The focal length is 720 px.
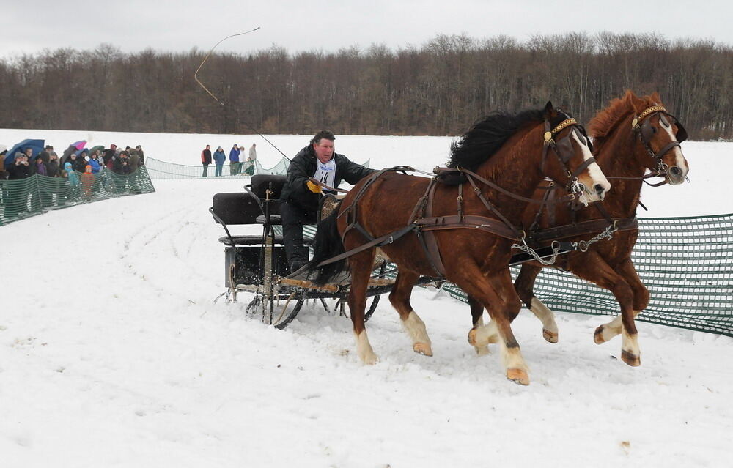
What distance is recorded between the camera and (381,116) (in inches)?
2141

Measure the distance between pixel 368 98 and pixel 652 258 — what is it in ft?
160

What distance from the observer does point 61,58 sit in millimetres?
68062

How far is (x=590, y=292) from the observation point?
28.7 ft

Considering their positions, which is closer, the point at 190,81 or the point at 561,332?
the point at 561,332

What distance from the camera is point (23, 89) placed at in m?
65.0

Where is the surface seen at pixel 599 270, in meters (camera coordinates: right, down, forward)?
(2.00, 0.31, 6.17)

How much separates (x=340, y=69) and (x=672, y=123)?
56.9 metres

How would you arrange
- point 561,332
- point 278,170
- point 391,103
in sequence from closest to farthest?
point 561,332 → point 278,170 → point 391,103

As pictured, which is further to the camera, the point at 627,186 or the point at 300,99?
the point at 300,99

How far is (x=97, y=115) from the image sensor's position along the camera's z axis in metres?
63.4

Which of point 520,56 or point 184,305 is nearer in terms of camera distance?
point 184,305

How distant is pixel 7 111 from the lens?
210 feet

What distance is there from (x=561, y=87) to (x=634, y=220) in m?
38.6

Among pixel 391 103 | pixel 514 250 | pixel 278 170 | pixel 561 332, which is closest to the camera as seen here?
pixel 514 250

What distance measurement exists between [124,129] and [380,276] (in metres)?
58.1

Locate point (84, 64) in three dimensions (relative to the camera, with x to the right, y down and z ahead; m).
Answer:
(-26.54, -15.94, 67.75)

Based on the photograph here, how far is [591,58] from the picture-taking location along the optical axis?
43.2 metres

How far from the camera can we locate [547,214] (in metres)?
6.21

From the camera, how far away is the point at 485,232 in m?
5.43

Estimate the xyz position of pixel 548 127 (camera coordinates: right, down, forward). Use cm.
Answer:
(134, -78, 528)

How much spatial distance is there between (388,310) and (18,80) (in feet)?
221

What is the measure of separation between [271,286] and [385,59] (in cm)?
5471
